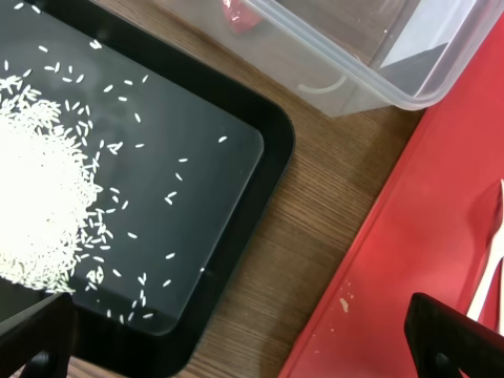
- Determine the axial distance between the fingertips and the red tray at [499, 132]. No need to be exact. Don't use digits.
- twenty centimetres
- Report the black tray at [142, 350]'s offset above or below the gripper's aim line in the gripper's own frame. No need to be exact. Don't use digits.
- down twelve centimetres
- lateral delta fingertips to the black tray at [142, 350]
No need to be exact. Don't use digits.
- left seven centimetres
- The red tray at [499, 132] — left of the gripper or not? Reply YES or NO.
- NO
